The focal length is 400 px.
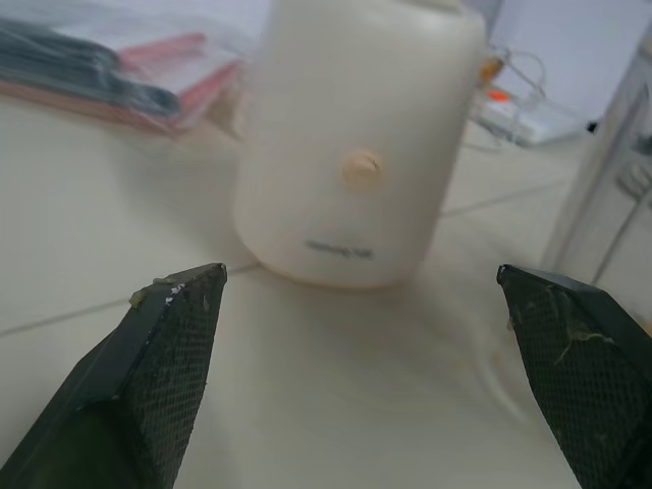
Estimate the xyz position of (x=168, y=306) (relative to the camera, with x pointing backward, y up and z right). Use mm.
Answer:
(-68, -10, -27)

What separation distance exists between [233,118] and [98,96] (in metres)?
0.121

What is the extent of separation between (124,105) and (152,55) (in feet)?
0.207

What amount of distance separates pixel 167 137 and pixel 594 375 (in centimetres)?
36.2

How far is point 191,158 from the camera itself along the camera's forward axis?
0.336 meters

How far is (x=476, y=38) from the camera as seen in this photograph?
0.602 feet

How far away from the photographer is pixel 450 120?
0.199 metres

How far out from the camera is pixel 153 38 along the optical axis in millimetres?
382

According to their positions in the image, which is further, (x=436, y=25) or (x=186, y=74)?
(x=186, y=74)

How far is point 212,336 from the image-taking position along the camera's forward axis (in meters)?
0.091

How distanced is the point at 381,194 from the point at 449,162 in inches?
1.81

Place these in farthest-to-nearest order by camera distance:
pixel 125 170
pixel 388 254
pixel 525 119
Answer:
pixel 525 119
pixel 125 170
pixel 388 254

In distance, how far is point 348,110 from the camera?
184 mm

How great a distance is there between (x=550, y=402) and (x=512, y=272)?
30 mm

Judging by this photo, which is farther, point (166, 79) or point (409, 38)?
point (166, 79)

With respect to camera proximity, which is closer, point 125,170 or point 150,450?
point 150,450

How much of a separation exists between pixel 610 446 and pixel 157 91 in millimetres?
354

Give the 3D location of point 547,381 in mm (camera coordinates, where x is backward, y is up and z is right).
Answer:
(-79, -27, 44)

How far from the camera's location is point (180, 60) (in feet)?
1.286

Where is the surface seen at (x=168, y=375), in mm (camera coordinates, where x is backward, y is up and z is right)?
(-67, -21, -26)

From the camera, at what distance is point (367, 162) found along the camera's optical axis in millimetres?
193

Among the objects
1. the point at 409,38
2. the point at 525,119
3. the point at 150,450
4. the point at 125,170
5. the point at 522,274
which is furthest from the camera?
the point at 525,119

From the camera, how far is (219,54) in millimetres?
422
